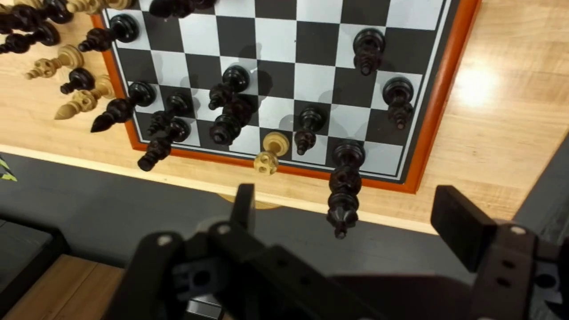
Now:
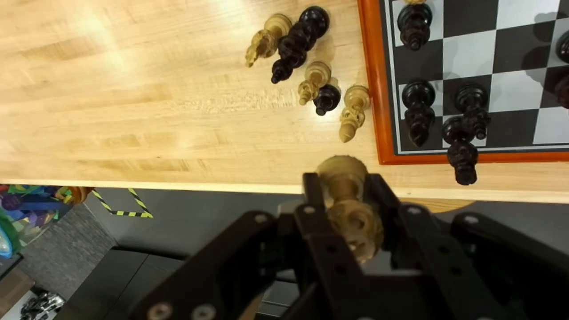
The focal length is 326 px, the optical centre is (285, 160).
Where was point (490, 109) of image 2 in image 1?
[196, 116]
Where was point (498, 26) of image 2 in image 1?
[185, 51]
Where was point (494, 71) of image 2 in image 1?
[191, 86]
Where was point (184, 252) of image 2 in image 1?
[49, 224]
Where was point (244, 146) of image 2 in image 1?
[18, 111]
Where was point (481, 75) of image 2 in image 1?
[183, 87]
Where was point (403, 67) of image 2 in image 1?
[128, 66]
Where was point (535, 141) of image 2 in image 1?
[230, 148]
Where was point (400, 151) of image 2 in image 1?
[141, 139]
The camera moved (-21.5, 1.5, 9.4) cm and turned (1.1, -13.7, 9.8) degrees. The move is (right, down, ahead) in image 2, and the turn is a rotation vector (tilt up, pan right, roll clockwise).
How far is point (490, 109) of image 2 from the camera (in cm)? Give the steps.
Same point in image 1: (196, 116)
Lens distortion: small
Without the rotation = (196, 116) rotated by (-1.1, 13.7, -9.8) degrees = (270, 133)
Shift in x = 270 - 490 = -220 px
Pixels from centre = 270 - 285 = -15 px
Depth = (focal length * move right - pixels from centre * move ahead) / shift = (326 * (-21.5) - (-15) * 9.4) / (-220) = (-7009 - (-141)) / (-220) = -6868 / (-220) = 31.2 cm
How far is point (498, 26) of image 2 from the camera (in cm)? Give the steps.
Same point in image 1: (185, 51)
Lens distortion: small
Without the rotation = (185, 51) rotated by (-1.1, 13.7, -9.8) degrees = (250, 74)
Shift in x = 250 - 498 = -248 px
Pixels from centre = 250 - 285 = -35 px
Depth = (focal length * move right - pixels from centre * move ahead) / shift = (326 * (-21.5) - (-35) * 9.4) / (-248) = (-7009 - (-329)) / (-248) = -6680 / (-248) = 26.9 cm
